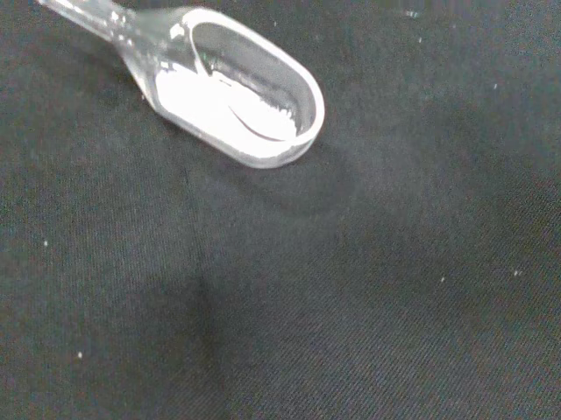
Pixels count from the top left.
does the surface at (471, 90) exceed 10 centimeters in distance from the camera Answer: Yes.
Which has the lower depth value, the surface at (530, 119) or the scale located at (127, 260)? Answer: I can't tell, because I don't see any scale.
Camera distance of the weighing funnel located at (233, 91)? Answer: The distance from the camera to the weighing funnel located at (233, 91) comes out to 16.7 centimeters.
What's the distance from my viewpoint to the surface at (547, 198)? Answer: The camera sees the surface at (547, 198) at a depth of 18.0 centimeters.
